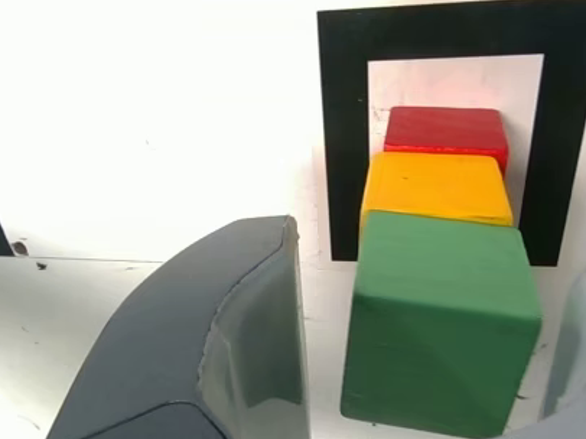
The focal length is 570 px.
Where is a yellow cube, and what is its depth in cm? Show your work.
Location: (446, 187)
Edges: (365, 189), (504, 188)
Apparent span = sqrt((504 - 365)^2 + (189 - 188)^2) = 139 px
Physical span ≈ 3.9 cm
Distance from the camera = focal length * physical span / apparent span = 570 * 3.9 / 139 = 16.0 cm
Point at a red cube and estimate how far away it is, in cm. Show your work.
Location: (417, 129)
Edges: (388, 120), (506, 142)
Apparent span = sqrt((506 - 388)^2 + (142 - 120)^2) = 120 px
Physical span ≈ 4.2 cm
Distance from the camera = focal length * physical span / apparent span = 570 * 4.2 / 120 = 19.9 cm
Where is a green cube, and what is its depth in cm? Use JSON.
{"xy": [446, 309], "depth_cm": 11.7}
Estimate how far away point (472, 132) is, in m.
0.191
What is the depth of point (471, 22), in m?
0.194
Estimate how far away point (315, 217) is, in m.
0.249
